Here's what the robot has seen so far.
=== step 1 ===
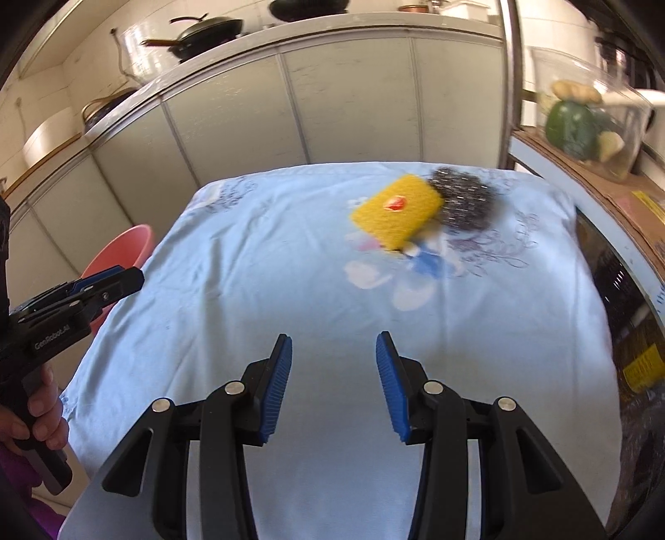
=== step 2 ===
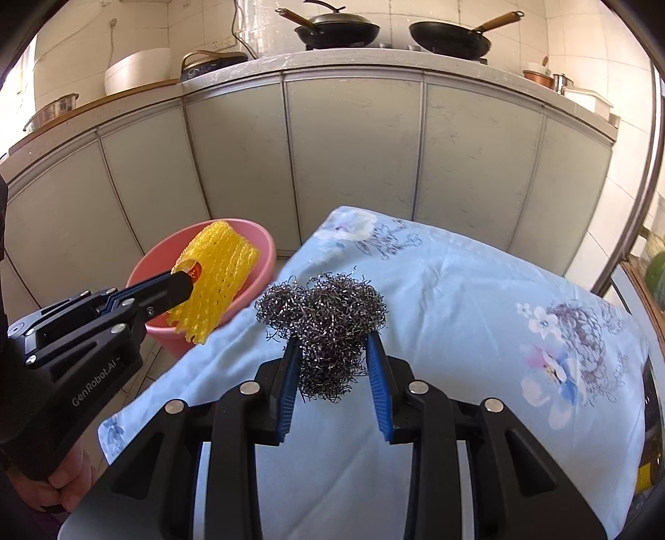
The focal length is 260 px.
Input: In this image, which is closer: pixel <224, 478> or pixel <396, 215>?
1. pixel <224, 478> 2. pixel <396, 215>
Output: 1.
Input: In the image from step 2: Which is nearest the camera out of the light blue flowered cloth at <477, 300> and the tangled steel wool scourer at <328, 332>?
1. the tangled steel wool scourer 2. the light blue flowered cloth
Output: 1.
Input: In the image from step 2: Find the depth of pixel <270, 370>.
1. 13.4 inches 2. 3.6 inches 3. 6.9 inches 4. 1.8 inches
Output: 2.
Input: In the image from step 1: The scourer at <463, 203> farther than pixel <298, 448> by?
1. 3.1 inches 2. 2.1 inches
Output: 1.
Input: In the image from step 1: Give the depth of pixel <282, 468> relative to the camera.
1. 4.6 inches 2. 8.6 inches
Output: 1.
